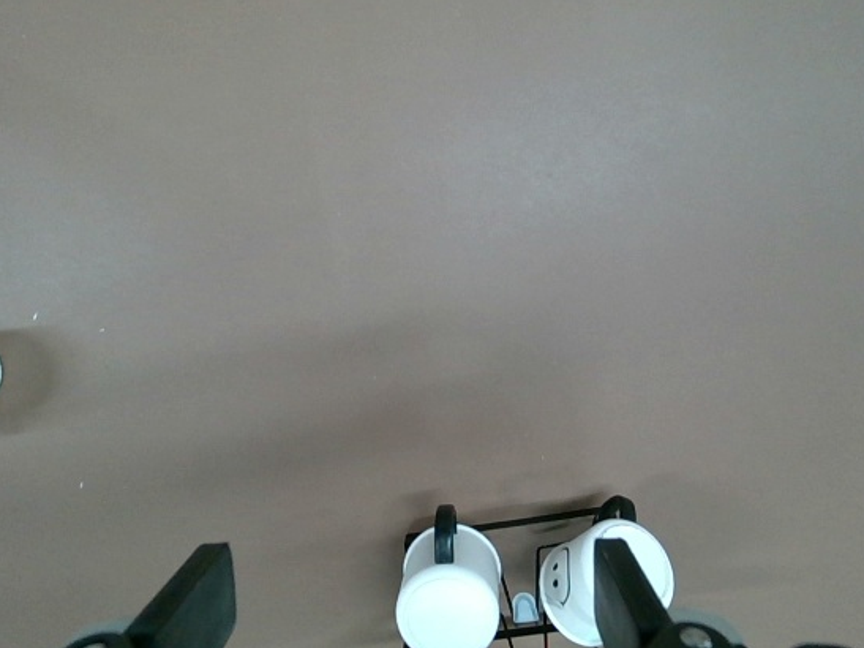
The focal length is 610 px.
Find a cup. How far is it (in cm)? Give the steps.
Position in the image: (446, 606)
Endpoints: (401, 585), (498, 585)
Size in pixels = 498 − 401 = 97 px
Actual size ≈ 8.1 cm
Depth = focal length × actual size / size in pixels = 610 × 8.1 / 97 = 50.9 cm
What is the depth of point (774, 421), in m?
0.626
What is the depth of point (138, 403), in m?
0.637
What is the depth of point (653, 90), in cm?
57.8
